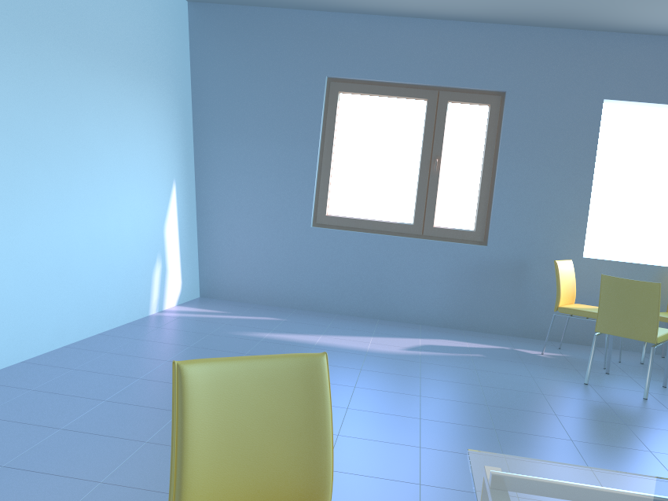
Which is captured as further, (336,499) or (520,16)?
(520,16)

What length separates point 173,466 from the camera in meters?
1.26

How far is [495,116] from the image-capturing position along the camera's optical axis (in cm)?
569

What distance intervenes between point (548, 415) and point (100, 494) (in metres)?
2.32

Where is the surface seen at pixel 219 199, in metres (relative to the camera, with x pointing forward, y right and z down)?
(5.97, -0.98, -0.44)

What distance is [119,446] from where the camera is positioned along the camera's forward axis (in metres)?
2.64

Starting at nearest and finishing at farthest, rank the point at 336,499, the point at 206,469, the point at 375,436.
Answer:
the point at 206,469, the point at 336,499, the point at 375,436

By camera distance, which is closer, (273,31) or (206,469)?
(206,469)

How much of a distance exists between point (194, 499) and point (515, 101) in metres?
4.95

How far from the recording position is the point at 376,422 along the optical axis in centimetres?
322

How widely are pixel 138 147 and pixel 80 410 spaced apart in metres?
2.32

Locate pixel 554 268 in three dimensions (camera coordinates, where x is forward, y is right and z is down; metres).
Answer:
(5.67, 1.79, 0.15)

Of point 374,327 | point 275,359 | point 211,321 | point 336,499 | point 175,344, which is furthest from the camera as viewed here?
point 374,327

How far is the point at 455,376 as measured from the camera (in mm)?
4241

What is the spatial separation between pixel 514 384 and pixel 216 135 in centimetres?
325

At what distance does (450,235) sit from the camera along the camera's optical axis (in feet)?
19.1

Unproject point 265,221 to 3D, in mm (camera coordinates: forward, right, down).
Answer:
(5939, -587, -249)

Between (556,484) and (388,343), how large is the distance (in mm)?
3805

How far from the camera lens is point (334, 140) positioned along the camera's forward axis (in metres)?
5.88

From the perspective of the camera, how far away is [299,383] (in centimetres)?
143

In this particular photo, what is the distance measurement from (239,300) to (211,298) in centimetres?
25

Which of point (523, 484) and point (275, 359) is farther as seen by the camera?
point (275, 359)

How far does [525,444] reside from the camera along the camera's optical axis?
314 cm
